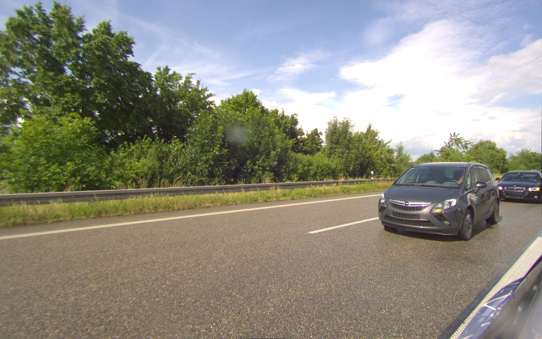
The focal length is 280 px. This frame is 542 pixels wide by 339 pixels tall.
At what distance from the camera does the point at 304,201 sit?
12252 millimetres

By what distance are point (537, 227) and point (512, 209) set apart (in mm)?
3809

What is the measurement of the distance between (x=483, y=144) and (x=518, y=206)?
6738cm

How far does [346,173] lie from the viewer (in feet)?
71.9

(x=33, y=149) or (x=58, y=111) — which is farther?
(x=58, y=111)

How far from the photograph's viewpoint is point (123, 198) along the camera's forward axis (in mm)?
9466

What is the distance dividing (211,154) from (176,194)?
4556 millimetres

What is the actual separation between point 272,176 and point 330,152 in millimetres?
8764

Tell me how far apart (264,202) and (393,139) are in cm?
2171

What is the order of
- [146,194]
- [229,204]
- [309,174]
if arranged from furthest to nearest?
[309,174], [229,204], [146,194]

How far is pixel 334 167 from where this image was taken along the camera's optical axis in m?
21.2

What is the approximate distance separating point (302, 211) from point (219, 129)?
23.4ft

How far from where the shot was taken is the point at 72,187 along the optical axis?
9.88 m

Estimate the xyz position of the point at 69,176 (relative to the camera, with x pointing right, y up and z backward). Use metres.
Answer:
(-7.10, -0.35, -10.03)

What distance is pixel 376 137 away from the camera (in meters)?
30.3

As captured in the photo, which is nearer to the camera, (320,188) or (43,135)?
(43,135)

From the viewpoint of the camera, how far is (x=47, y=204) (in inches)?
324

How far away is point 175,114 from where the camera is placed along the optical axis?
18105 millimetres

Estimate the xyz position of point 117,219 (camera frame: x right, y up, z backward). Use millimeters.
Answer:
(-4243, -1457, -7957)

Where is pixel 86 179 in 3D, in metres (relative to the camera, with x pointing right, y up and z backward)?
(-6.58, -0.46, -10.21)

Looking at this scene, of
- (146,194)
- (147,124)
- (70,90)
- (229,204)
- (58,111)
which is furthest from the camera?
(147,124)

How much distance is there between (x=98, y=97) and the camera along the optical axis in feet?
47.8

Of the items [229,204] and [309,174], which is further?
[309,174]
